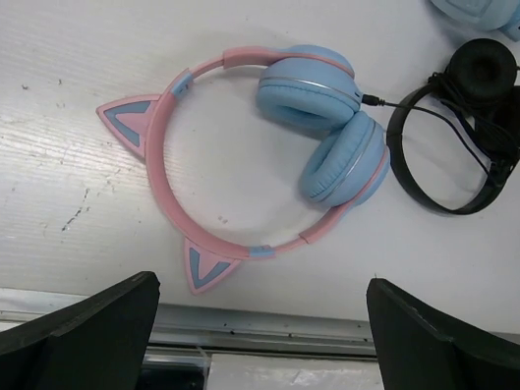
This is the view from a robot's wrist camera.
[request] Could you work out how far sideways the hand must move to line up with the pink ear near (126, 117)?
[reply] 114 millimetres to the left, approximately.
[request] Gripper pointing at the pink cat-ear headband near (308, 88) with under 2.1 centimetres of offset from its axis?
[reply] No.
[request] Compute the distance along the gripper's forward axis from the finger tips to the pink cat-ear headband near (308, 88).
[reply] The pink cat-ear headband near (308, 88): 200 millimetres.
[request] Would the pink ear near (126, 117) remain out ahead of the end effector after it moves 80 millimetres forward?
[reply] Yes.
